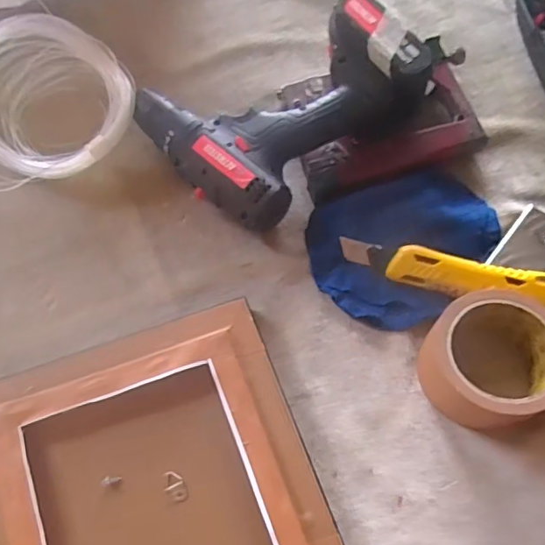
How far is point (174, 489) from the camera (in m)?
0.403
